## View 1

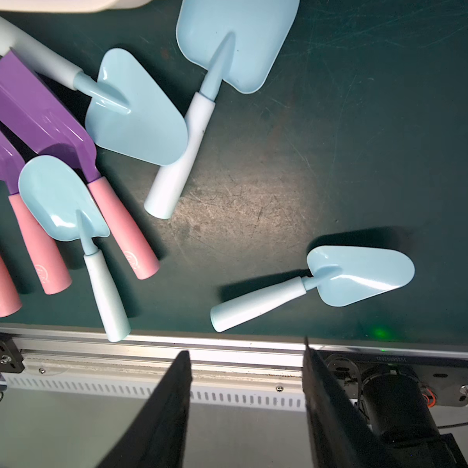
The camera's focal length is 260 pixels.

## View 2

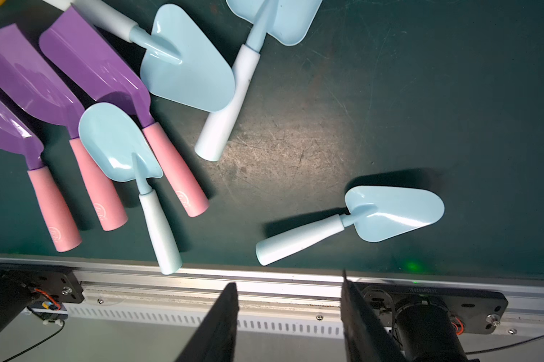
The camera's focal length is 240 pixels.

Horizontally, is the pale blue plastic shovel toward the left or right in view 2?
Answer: Left
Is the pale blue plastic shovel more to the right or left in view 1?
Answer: Left
